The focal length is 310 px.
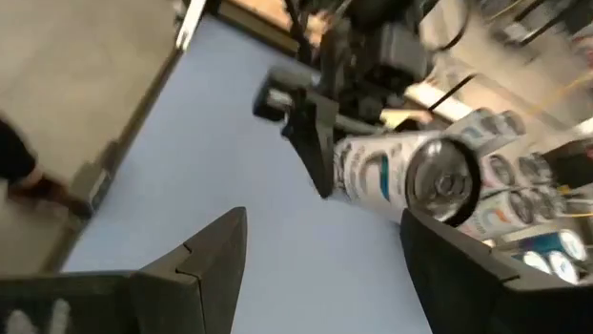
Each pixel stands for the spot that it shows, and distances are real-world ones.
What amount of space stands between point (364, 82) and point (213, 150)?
0.292 meters

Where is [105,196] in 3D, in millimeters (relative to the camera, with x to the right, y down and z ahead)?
(-236, 36, 382)

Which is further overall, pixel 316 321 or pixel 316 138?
pixel 316 321

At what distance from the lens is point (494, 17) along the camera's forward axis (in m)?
4.017

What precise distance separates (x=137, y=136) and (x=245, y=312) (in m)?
0.280

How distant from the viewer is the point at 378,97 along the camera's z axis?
0.895 feet

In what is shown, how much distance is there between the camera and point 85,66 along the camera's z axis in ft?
4.030

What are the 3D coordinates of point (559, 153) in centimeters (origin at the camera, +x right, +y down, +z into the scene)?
(239.1, -12.6, 273.2)

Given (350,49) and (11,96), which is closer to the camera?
(350,49)

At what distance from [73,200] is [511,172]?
0.570 metres

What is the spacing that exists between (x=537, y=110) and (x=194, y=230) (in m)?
4.233

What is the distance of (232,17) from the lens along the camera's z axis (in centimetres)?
61.4

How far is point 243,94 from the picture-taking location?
1.830 ft

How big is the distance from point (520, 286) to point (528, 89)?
180.24 inches

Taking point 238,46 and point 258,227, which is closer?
point 258,227

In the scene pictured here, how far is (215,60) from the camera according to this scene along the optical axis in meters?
0.564

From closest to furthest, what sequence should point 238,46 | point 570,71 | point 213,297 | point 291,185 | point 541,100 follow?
point 213,297 < point 291,185 < point 238,46 < point 541,100 < point 570,71

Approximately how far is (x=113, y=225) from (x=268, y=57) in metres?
0.424

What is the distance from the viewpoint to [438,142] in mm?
170

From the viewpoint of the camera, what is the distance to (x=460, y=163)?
0.169 metres

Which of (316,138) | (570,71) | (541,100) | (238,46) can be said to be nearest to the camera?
(316,138)

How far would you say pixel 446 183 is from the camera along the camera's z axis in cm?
16.8

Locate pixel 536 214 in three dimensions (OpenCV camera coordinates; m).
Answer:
(0.356, 0.070, 0.445)
